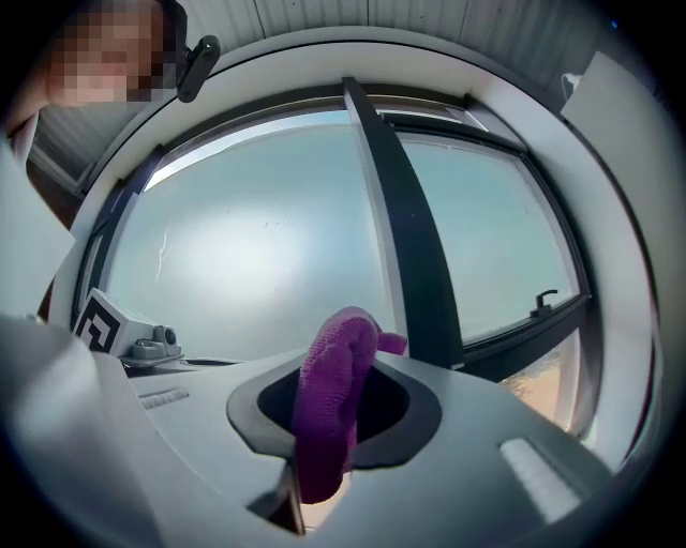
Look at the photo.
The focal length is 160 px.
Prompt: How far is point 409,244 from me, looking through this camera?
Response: 29.0 cm, roughly.

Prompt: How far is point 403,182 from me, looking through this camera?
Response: 34.0 cm, roughly.

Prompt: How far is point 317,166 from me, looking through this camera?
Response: 52.2 cm, roughly.

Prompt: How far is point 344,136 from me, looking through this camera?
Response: 57.8 cm, roughly.

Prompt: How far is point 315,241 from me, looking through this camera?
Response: 43.1 cm, roughly.

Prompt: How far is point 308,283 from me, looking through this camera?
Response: 39.7 cm, roughly.

